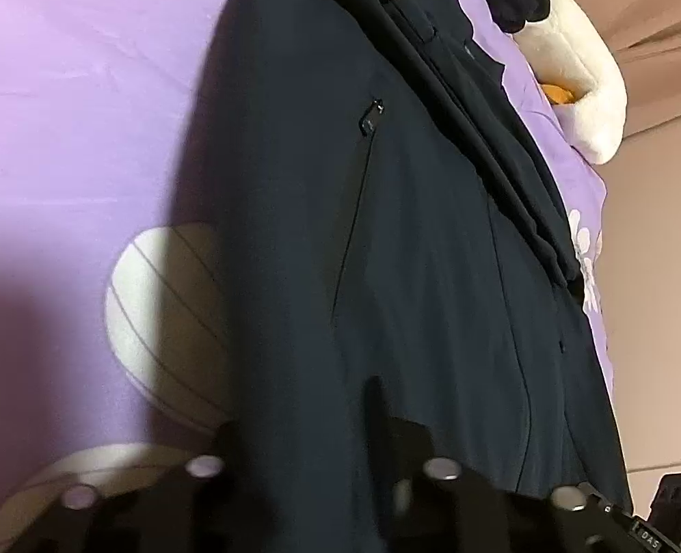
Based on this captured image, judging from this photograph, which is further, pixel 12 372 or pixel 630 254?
pixel 630 254

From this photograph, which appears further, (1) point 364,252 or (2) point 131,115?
(1) point 364,252

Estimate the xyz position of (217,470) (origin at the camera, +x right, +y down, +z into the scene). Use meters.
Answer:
(-0.025, 0.040, 0.078)

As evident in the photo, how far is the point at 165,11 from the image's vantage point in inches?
5.47

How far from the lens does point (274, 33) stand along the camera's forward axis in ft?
0.547

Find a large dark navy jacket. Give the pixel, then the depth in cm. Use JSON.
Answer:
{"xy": [358, 204], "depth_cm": 18.3}

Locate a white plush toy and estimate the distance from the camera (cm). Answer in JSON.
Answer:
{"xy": [584, 74], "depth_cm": 73.3}

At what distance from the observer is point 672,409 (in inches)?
35.96

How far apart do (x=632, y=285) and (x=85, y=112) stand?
154.2 centimetres

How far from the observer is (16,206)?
81 millimetres

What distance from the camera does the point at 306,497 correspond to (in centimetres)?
7.5

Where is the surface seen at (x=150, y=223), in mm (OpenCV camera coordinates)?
(-54, -15, 111)

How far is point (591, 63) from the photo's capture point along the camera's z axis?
2.376ft

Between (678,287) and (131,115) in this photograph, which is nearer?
(131,115)

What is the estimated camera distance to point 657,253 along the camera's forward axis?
1.172 metres

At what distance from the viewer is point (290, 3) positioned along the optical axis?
0.194m

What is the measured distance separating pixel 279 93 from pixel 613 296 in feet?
4.768

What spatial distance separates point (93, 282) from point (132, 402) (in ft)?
0.105
